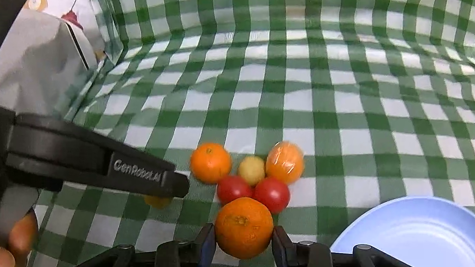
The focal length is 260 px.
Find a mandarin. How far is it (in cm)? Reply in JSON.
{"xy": [243, 227], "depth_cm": 13.0}
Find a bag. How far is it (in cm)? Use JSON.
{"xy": [39, 42], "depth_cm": 25.8}
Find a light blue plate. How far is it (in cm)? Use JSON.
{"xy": [419, 236], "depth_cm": 17.9}
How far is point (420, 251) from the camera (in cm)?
17.3
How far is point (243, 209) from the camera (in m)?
0.136
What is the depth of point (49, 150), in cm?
6.5
